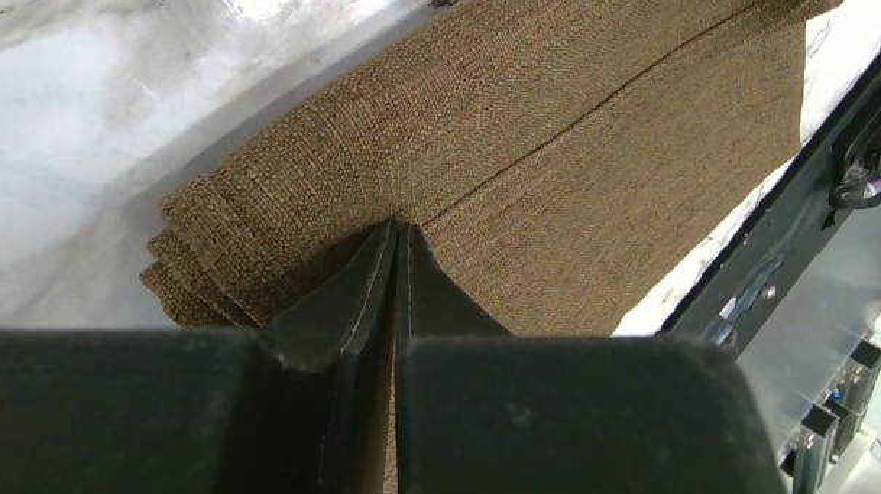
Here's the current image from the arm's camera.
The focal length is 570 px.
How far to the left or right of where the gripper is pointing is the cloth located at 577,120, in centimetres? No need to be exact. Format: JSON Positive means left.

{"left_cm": -5}

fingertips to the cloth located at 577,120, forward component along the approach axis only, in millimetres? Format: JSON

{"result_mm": 39}

